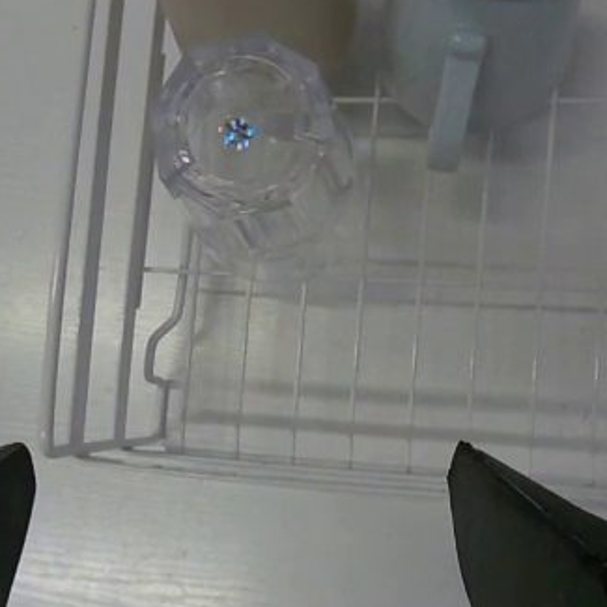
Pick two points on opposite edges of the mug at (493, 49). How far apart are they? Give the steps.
Physical span ≈ 7.7 cm
Opposite edges: (383, 42), (569, 54)
Apparent span = √((569 - 383)² + (54 - 42)²) = 186 px
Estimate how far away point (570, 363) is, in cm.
36.0
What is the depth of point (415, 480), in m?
0.371
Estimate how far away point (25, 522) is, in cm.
14.8
